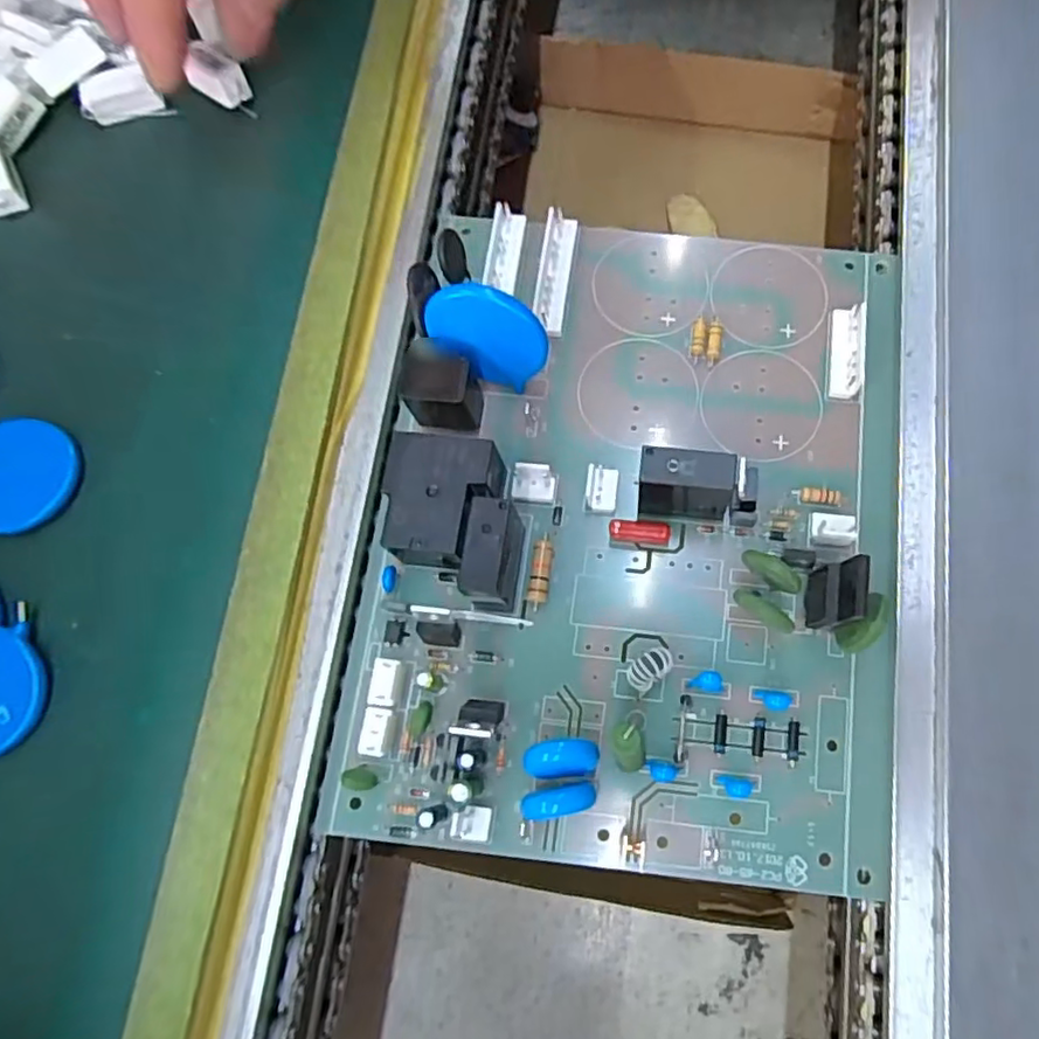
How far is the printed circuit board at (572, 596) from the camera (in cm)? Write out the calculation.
Edges: (607, 229), (607, 868)
True size ≈ 17.1 cm
Size in the image = 868 − 229 = 639 px
Focal length ≈ 710 px
Depth = focal length × true size ÷ size in the image = 710 × 17.1 ÷ 639 = 19.0 cm
